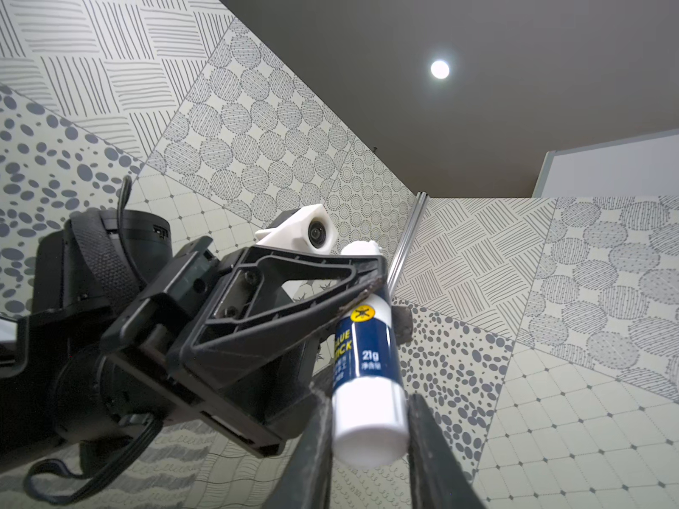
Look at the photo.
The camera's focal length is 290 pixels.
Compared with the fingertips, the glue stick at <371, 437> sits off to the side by 1mm to the right.
